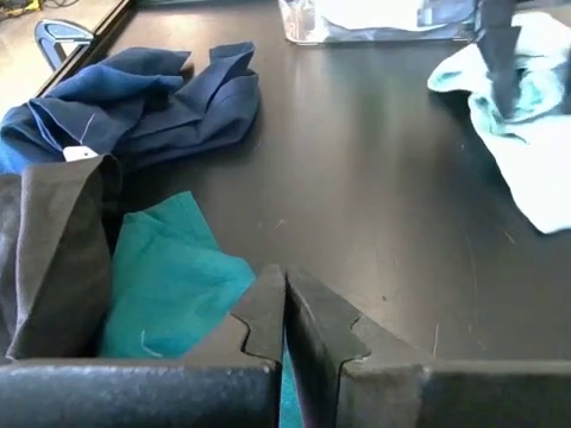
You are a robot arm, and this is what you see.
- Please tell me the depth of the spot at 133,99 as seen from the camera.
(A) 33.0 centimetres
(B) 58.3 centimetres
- (A)
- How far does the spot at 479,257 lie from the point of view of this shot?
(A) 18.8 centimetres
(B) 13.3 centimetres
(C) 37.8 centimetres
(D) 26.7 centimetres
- (D)
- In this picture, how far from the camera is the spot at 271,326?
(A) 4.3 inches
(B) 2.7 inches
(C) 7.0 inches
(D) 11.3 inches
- (B)
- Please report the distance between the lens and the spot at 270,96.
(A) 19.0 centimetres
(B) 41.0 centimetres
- (B)
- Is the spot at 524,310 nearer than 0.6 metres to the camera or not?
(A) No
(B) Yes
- (B)
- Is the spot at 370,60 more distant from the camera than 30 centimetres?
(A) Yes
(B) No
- (A)
